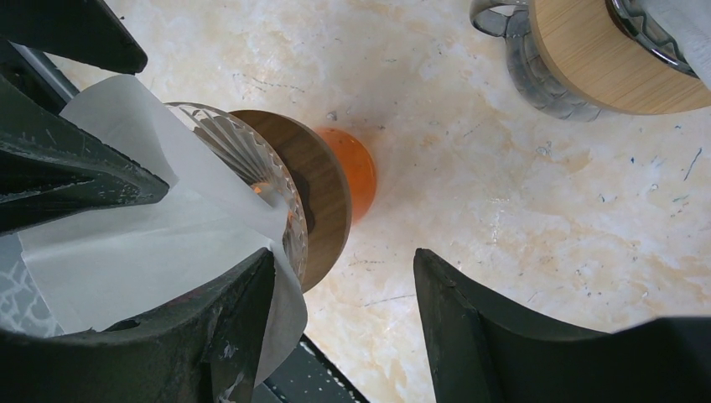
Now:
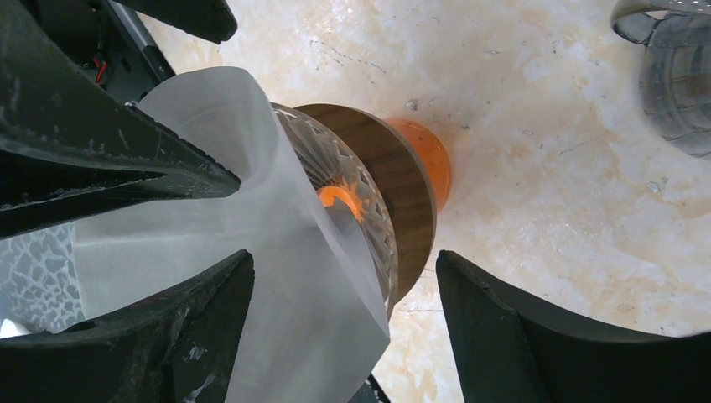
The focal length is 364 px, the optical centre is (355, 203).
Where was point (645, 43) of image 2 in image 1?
[503, 35]
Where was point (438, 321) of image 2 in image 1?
[394, 309]
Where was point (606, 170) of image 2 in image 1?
[503, 143]
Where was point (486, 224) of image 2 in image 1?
[416, 210]
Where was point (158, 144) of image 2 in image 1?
[82, 145]
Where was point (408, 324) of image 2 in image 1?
[367, 318]
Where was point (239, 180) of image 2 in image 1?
[167, 185]
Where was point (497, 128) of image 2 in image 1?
[407, 123]
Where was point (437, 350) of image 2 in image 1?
[398, 337]
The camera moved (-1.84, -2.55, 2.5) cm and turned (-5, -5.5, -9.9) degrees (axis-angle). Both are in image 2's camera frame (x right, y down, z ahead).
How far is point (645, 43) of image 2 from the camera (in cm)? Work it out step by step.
Same point in image 1: (503, 35)
Lens distortion: small
Corrected for the turn = (503, 35) rotated by (5, 5.5, 9.9) degrees = (586, 19)
Parallax in x = 586 − 645 = -59 px
Pixels from centre = 586 − 355 = 231 px
Depth = (focal length × move right − pixels from centre × move ahead) / parallax = (364 × (-1.84) − 231 × 2.5) / (-59) = (-669.76 − 577.5) / (-59) = -1247.26 / (-59) = 21.1 cm
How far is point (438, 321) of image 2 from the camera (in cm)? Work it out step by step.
Same point in image 1: (394, 309)
Lens distortion: small
Corrected for the turn = (394, 309) rotated by (5, 5.5, 9.9) degrees = (412, 285)
Parallax in y = 285 − 321 = -36 px
Pixels from centre = 285 − 203 = 82 px
Depth = (focal length × move down − pixels from centre × move ahead) / parallax = (364 × (-2.55) − 82 × 2.5) / (-36) = (-928.2 − 205) / (-36) = -1133.2 / (-36) = 31.5 cm
